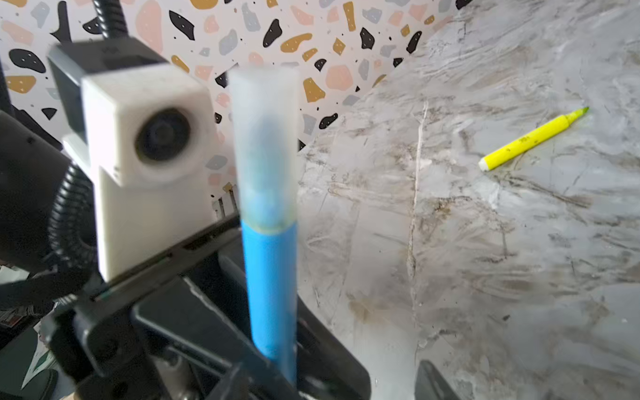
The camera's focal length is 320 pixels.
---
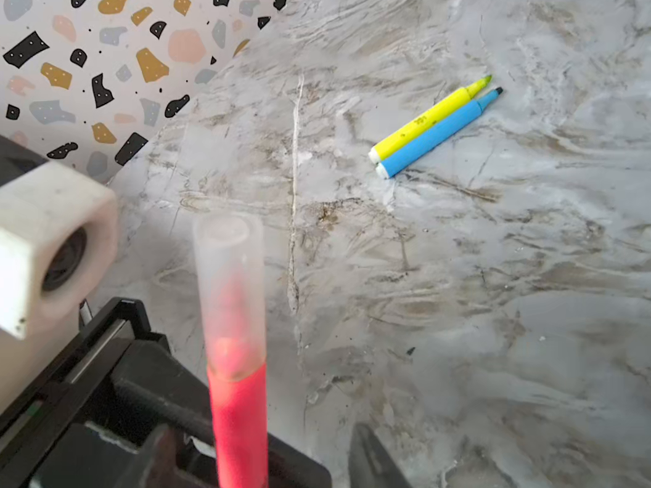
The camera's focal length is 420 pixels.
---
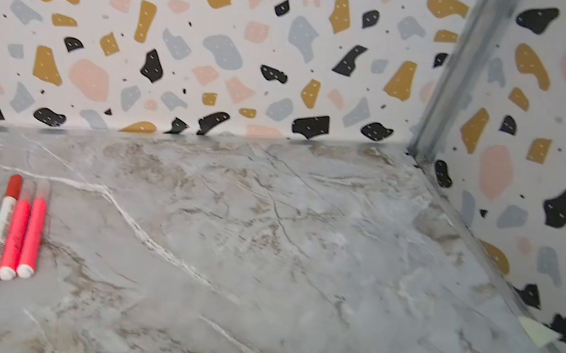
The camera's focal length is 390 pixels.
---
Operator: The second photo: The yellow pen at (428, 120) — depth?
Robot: That's 15.0 inches.
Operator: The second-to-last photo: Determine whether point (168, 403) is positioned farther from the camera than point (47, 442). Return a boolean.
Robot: True
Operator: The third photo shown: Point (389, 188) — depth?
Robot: It's about 21.8 inches away.
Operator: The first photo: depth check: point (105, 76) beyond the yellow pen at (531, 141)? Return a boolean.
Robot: False
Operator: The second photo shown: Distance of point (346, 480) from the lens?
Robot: I'd estimate 11.0 inches.
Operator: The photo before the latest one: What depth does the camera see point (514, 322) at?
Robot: Its depth is about 11.5 inches.
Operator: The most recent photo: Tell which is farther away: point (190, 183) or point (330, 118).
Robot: The more distant is point (330, 118).
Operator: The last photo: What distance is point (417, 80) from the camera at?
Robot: It's roughly 24.9 inches from the lens.
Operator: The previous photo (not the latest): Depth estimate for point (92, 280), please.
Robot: 4.4 inches.
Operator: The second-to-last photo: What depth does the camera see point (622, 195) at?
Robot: It's roughly 12.2 inches from the lens.
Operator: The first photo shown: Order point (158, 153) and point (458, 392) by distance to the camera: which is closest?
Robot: That would be point (158, 153).
